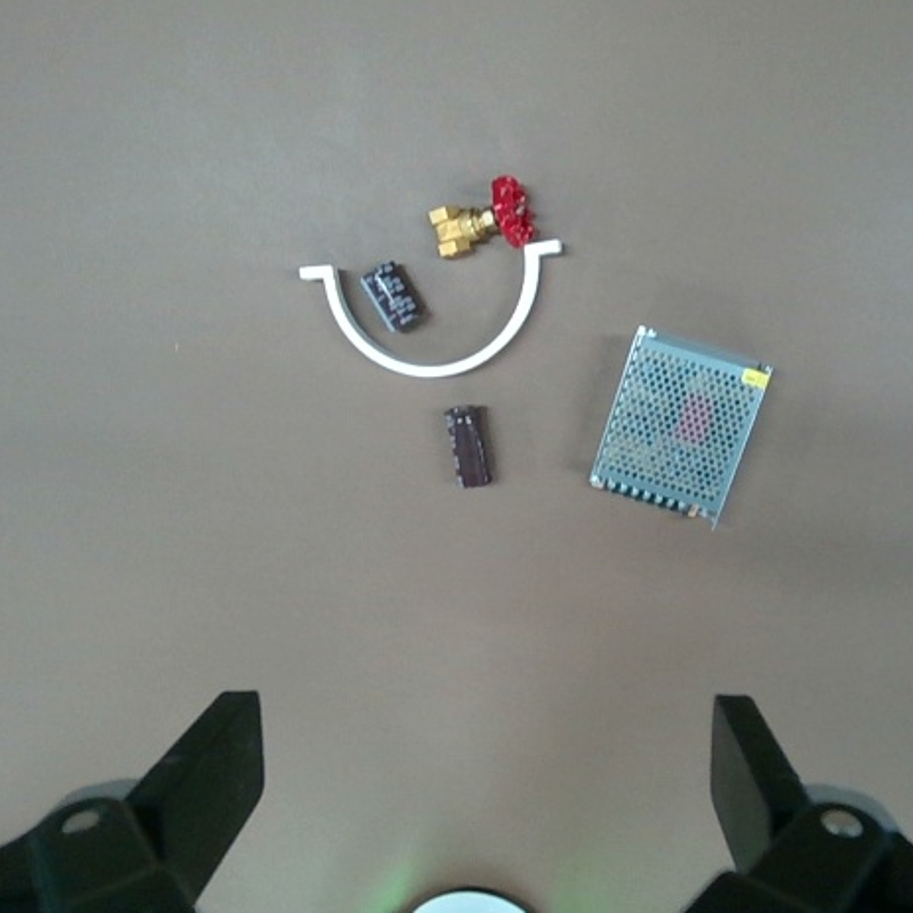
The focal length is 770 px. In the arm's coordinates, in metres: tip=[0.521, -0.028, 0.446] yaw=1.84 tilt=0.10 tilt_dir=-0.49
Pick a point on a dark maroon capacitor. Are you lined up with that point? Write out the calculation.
Dark maroon capacitor: at (468, 448)
Going straight down, the gripper lands at: (562, 434)
Error right in the image: about -0.073 m
Error up in the image: about -0.008 m
Image right, in the arm's axes = (cos(yaw), sin(yaw)) = (cos(1.84), sin(1.84)) = (-0.266, 0.964)
Image up, in the arm's axes = (-sin(yaw), cos(yaw)) = (-0.964, -0.266)
Move = error right * image right + error up * image up = -0.073 * (-0.266, 0.964) + (-0.008) * (-0.964, -0.266) = (0.027, -0.068) m
Target = tip + move = (0.521, -0.028) + (0.027, -0.068) = (0.548, -0.096) m
Distance to move = sqrt(0.027^2 + (-0.068)^2) = 0.073 m
Lined up (within 0.02 m)? 0.073 >= 0.02, so no
